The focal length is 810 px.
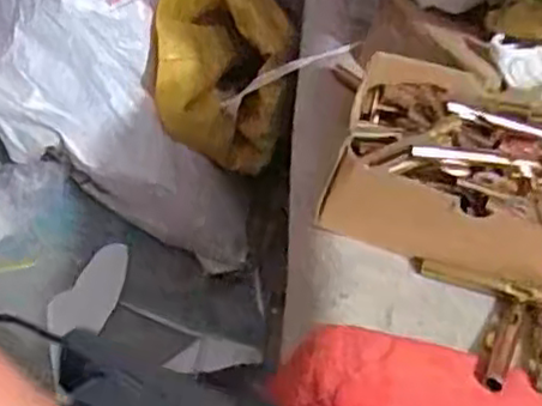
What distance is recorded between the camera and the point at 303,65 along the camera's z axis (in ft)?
2.608

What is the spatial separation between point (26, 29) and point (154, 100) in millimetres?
197

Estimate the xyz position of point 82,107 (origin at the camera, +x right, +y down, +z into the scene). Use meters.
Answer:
(-0.251, -0.128, 1.053)

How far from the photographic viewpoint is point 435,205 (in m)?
0.563

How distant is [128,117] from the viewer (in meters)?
1.063

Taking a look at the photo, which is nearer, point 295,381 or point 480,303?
point 295,381

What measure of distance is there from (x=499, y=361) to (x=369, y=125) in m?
0.198

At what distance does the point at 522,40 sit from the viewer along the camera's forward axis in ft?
2.301

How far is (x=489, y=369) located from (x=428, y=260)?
91 mm

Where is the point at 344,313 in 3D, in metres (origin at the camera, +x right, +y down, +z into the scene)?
(0.046, 0.072, 0.543)

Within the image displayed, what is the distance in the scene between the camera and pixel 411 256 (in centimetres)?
60.1

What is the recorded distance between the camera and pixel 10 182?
1.110 m

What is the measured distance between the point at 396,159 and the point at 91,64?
57.9cm

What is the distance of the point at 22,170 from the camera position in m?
1.105

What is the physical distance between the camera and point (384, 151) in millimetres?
612

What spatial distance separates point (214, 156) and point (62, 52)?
0.801 ft

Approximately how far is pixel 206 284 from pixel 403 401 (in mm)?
655

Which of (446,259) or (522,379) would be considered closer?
(522,379)

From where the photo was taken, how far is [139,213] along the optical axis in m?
1.099

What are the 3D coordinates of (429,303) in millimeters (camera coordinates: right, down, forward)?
(104, 68, 567)
